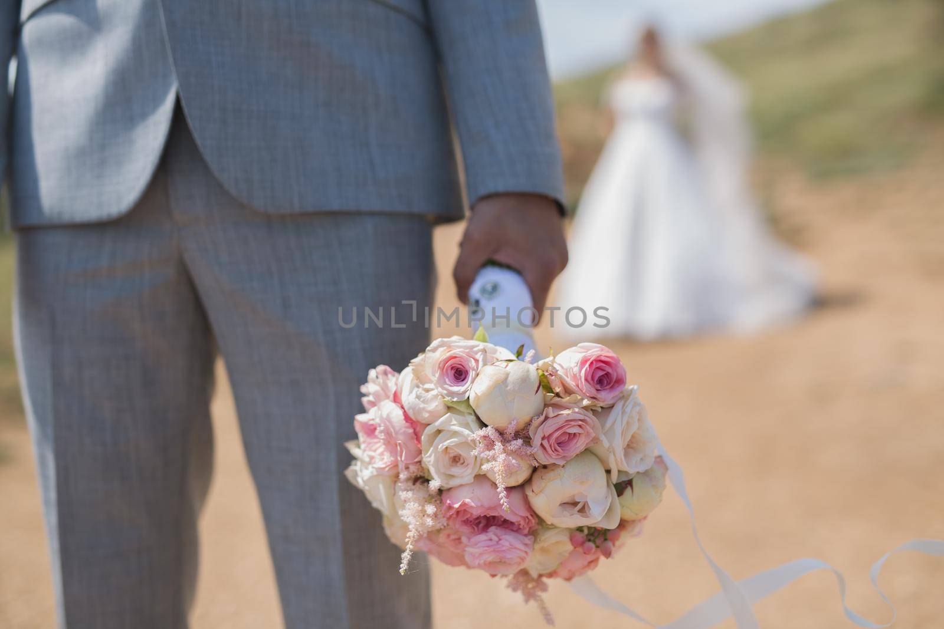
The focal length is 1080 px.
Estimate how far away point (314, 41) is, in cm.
104.5
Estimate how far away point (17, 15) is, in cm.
114.0
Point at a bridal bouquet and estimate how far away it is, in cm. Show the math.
Position in the image: (507, 459)
Edges: (348, 443), (663, 479)
Size in pixels = sqrt((663 - 348)**2 + (479 - 443)**2) = 317 px
Actual size ~ 26.5 cm
Distance = focal length * actual size / size in pixels = 1080 * 26.5 / 317 = 90.3 cm
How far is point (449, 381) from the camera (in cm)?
90.0
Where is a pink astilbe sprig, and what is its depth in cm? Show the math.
Position in the image: (418, 513)
Edges: (405, 573), (420, 478)
Size in pixels = sqrt((420 - 405)**2 + (573 - 478)**2) = 96 px
Actual size ~ 8.1 cm
Distance = focal length * actual size / size in pixels = 1080 * 8.1 / 96 = 91.1 cm
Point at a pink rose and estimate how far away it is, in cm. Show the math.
Position in the image: (486, 509)
Edges: (443, 503), (536, 516)
Size in pixels = sqrt((536 - 443)**2 + (516 - 503)**2) = 94 px
Actual size ~ 7.9 cm
Distance = focal length * actual size / size in pixels = 1080 * 7.9 / 94 = 90.8 cm
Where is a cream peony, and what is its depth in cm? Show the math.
Position in the image: (574, 494)
Edges: (525, 485), (618, 503)
Size in pixels = sqrt((618 - 525)**2 + (503 - 485)**2) = 95 px
Actual size ~ 7.9 cm
Distance = focal length * actual size / size in pixels = 1080 * 7.9 / 95 = 89.8 cm
